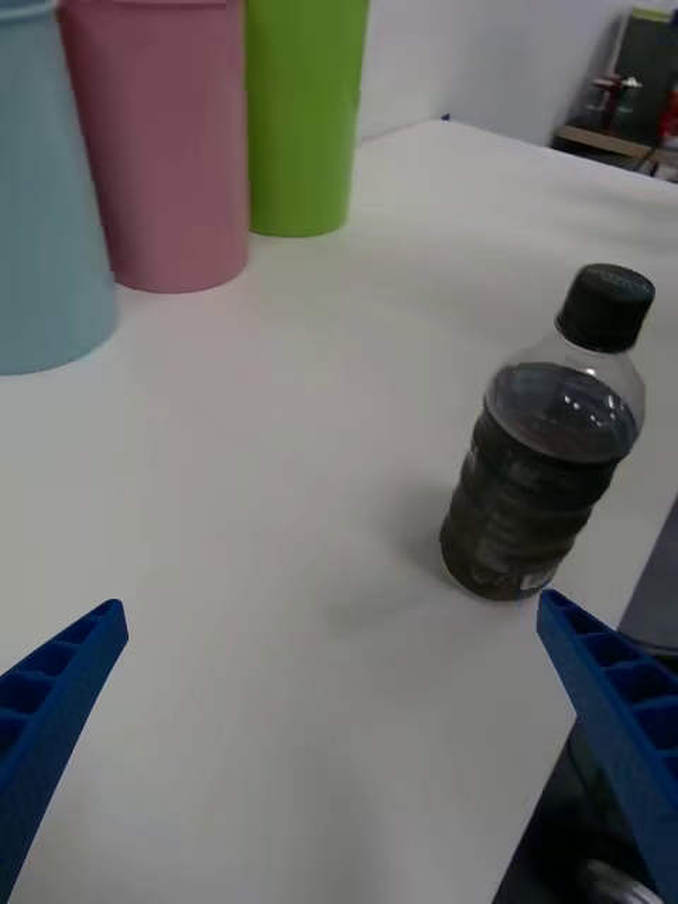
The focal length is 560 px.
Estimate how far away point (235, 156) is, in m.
0.480
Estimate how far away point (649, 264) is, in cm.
63.5
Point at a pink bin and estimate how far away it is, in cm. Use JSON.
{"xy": [164, 141], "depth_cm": 42.9}
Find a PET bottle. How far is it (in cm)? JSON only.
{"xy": [551, 459], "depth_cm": 23.5}
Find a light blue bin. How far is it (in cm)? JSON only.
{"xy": [43, 198], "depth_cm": 36.2}
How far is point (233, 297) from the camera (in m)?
0.529
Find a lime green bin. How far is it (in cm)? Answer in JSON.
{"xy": [302, 113], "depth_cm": 53.5}
